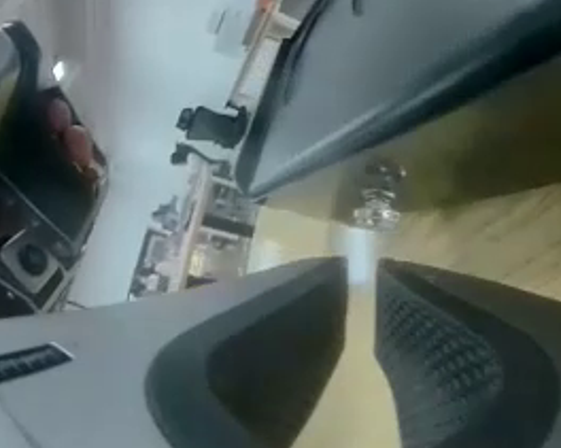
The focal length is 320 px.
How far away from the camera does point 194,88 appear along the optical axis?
6.391m

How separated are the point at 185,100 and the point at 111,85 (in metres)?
1.703

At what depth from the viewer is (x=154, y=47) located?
546.1 cm

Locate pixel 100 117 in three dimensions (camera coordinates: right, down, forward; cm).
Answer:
(-458.5, -230.8, 762.1)

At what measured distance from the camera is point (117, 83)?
254.06 inches

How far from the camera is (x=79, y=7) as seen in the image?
4.670 metres

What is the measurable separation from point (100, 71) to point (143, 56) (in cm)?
121.7

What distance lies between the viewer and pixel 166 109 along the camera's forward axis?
711.3 cm

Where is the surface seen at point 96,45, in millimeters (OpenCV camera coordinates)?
(-3805, -3114, 5489)

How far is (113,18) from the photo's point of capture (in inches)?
191.76

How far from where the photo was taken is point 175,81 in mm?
6264

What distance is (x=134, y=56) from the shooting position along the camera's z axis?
18.678 feet

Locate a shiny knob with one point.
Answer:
[370, 190]
